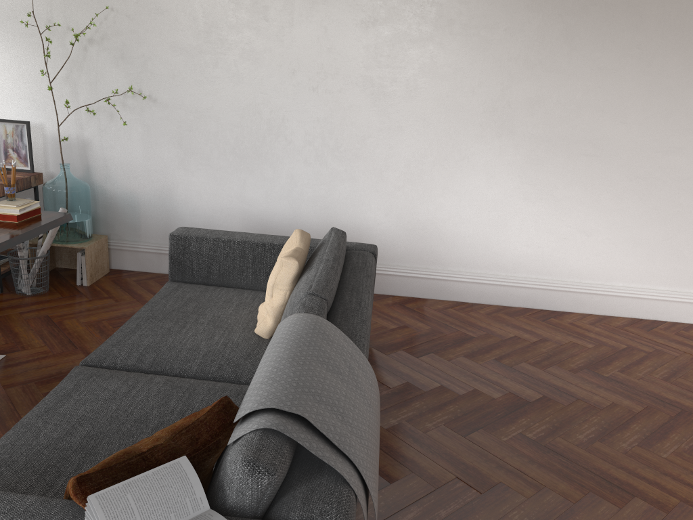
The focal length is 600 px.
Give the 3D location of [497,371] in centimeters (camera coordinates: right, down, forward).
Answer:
(90, 59, 358)

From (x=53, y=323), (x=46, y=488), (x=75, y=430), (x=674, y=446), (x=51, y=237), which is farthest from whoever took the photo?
(x=51, y=237)

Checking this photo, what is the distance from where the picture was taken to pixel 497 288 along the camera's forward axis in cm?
463

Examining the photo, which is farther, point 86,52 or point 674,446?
point 86,52

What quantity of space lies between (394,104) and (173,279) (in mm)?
1974

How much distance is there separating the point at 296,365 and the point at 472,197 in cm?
301

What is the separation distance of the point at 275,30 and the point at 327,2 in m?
0.41

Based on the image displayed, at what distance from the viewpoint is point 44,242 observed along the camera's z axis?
410cm

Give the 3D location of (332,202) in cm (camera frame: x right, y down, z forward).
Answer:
(-10, -53, 453)

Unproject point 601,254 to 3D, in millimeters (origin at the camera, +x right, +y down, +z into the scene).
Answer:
(1918, -136, 4505)

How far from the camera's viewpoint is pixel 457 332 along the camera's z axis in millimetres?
4086

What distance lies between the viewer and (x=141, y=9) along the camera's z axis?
420 cm

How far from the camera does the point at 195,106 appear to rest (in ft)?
14.4

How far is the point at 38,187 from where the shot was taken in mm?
4652

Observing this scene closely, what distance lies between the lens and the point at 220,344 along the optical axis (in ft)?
9.08

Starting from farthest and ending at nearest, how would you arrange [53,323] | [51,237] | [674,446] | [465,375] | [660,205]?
[660,205], [51,237], [53,323], [465,375], [674,446]

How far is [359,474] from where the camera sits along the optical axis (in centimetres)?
160

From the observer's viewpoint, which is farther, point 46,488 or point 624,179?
point 624,179

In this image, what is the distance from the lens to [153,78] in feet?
14.2

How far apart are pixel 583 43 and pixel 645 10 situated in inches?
16.9

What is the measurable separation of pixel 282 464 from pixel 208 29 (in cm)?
363

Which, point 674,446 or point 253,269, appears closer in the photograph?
point 674,446

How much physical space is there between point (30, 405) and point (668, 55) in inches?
173
